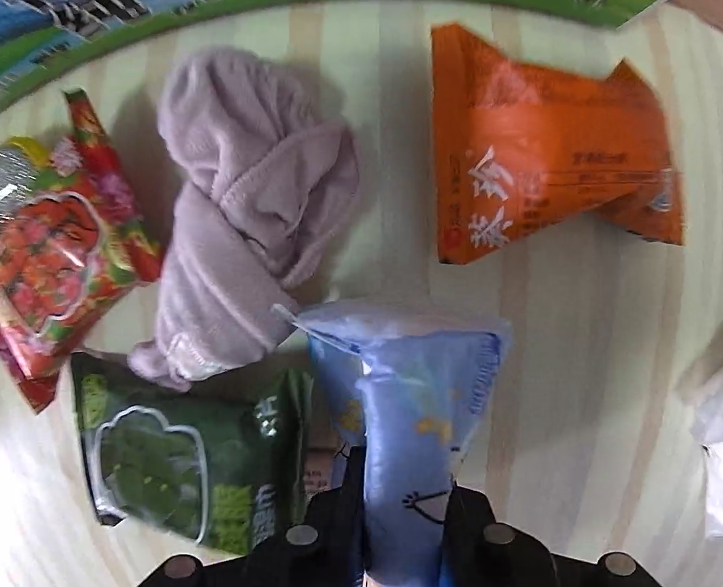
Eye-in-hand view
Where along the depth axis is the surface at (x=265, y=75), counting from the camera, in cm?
12.4 cm

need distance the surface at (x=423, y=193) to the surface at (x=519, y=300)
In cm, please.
5.5 cm

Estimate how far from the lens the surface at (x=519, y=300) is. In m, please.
0.147 m

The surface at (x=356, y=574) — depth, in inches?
2.5 in

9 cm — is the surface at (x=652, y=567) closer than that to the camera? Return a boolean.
false

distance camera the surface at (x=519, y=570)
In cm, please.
5.4 cm

